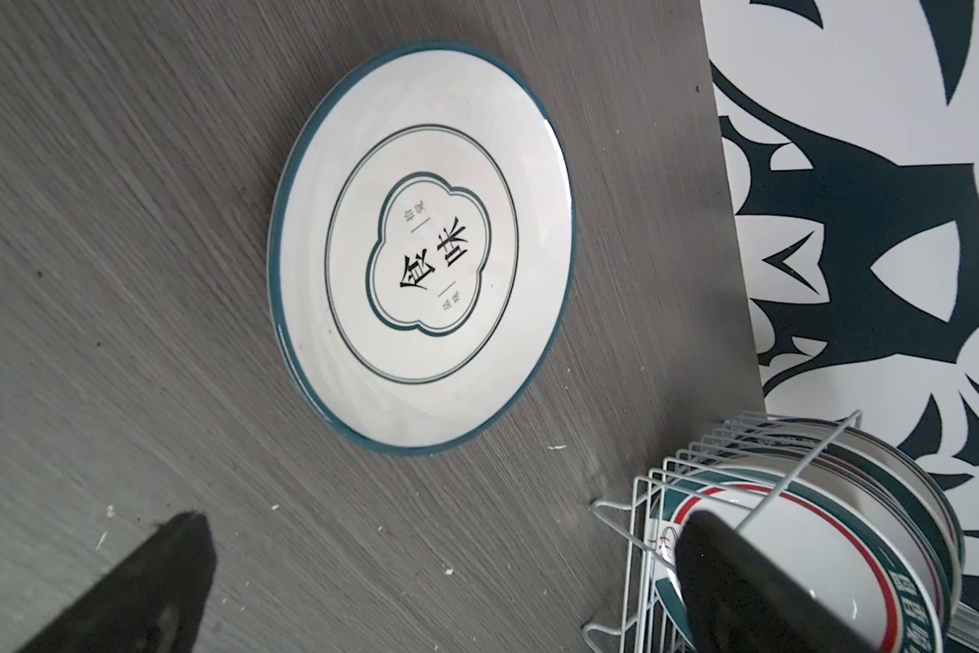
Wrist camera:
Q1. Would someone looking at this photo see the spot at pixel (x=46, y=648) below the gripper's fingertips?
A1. Yes.

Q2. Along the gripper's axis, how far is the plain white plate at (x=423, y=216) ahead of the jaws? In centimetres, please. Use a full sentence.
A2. To be level with the plain white plate at (x=423, y=216), the gripper must still advance 17.3 centimeters.

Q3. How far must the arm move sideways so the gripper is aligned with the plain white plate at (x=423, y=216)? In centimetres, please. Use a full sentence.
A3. Laterally, the plain white plate at (x=423, y=216) lies away from the gripper tips by 0.5 centimeters left.

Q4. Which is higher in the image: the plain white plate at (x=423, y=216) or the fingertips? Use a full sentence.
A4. The plain white plate at (x=423, y=216) is higher in the image.

